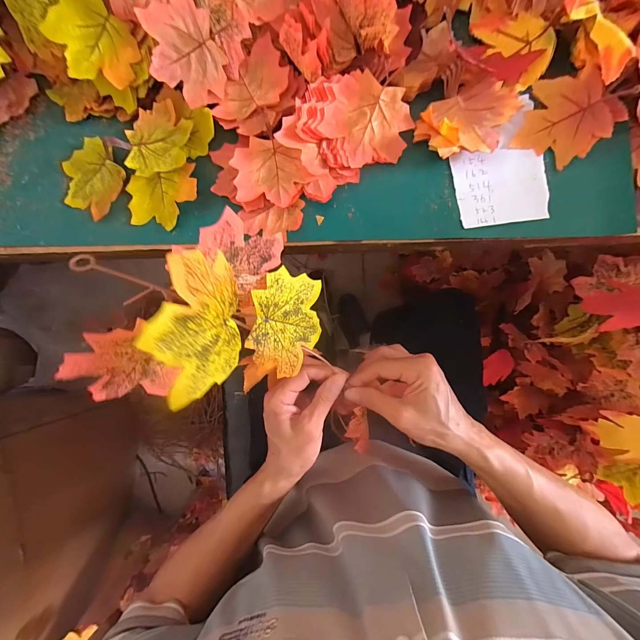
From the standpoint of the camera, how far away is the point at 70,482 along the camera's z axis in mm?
705

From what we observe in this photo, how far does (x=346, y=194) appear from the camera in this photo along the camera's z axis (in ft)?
1.11

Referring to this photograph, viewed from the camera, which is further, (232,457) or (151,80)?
(232,457)

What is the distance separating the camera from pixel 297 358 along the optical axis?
0.28 metres

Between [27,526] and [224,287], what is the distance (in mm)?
815

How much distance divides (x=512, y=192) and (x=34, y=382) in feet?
4.35

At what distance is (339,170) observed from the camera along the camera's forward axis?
32.7 centimetres

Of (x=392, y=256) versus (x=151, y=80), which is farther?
(x=392, y=256)

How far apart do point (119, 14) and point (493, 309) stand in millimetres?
812

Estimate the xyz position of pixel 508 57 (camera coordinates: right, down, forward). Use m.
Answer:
(0.203, -0.284, 0.323)

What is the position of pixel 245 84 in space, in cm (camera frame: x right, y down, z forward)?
(-8.3, -26.2, 33.2)

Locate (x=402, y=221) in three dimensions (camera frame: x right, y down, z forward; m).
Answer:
(0.090, -0.108, 0.329)

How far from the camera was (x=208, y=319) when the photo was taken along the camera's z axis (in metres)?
0.19

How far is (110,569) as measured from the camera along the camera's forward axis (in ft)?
2.59

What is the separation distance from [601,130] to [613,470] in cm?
53.3

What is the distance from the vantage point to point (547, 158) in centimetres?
32.1

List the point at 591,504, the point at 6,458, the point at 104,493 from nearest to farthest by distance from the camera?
the point at 591,504 < the point at 6,458 < the point at 104,493

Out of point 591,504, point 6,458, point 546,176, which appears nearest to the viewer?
point 591,504

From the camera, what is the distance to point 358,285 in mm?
1007

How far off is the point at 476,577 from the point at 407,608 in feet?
0.18

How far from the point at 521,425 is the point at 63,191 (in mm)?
1023

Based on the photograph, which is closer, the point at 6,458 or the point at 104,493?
the point at 6,458

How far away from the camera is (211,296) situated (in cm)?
18.9
